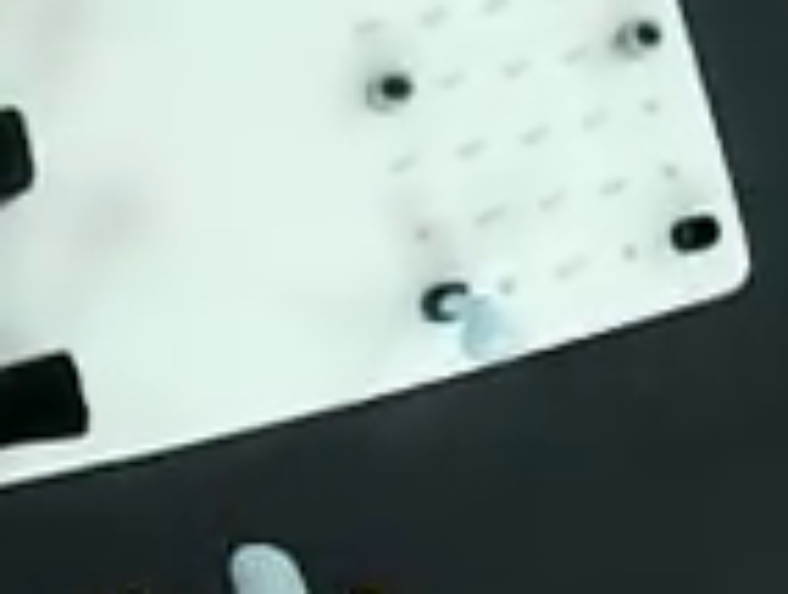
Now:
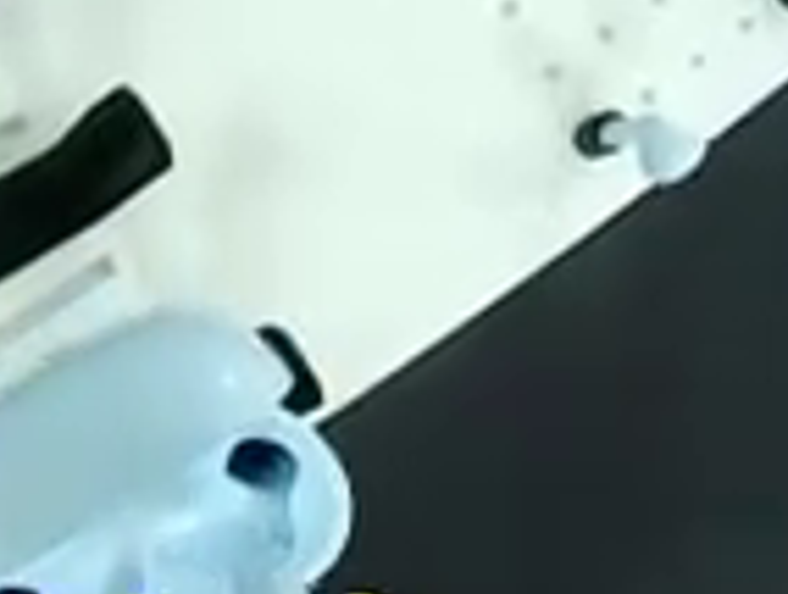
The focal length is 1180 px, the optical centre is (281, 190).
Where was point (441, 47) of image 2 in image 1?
[324, 176]
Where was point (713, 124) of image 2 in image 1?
[559, 331]
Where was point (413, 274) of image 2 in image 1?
[222, 366]
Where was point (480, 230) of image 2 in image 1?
[300, 350]
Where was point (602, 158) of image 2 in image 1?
[437, 324]
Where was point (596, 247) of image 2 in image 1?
[410, 403]
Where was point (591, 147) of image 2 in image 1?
[431, 311]
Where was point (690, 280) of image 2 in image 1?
[493, 468]
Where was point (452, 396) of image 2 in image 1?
[228, 490]
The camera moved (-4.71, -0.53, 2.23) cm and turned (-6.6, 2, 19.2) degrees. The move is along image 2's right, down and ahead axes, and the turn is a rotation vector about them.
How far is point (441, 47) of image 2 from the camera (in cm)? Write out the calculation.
Match in image 1: (324, 176)
Lens distortion: small
With the camera's turn undone = (324, 176) rotated by (6.6, -2, -19.2) degrees = (254, 35)
Disparity in x = 254 - 441 = -187 px
Pixels from centre = 254 - 281 = -27 px
Depth = (focal length × move right - pixels from centre × move ahead) / disparity = (1180 × (-4.71) - (-27) × 2.23) / (-187) = (-5557.8 - (-60.21)) / (-187) = -5497.59 / (-187) = 29.4 cm
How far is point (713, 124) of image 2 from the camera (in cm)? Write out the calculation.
Match in image 1: (559, 331)
Lens distortion: too large to triangulate
Estimated depth ≈ 30.6 cm
